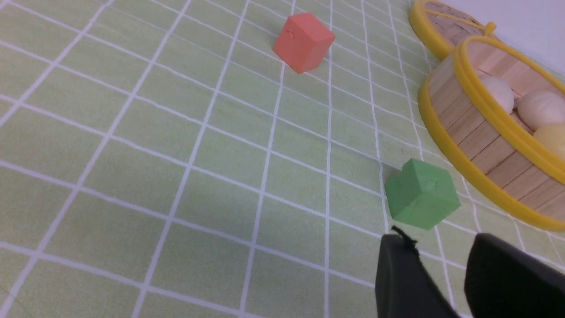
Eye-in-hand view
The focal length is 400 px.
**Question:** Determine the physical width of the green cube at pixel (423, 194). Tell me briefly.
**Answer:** About 5.4cm across.

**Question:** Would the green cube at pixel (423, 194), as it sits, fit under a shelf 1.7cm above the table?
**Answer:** No

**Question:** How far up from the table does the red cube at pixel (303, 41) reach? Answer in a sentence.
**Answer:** It stands 3.7cm high.

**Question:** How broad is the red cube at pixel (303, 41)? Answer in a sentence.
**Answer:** I'd say 4.8cm.

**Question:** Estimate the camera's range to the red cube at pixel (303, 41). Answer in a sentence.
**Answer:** It's roughly 34.2cm from the lens.

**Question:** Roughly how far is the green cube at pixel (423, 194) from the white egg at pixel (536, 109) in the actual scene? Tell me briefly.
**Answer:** Estimated: 28.8cm.

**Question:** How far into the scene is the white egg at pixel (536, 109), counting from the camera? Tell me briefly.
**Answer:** Close to 46.5cm.

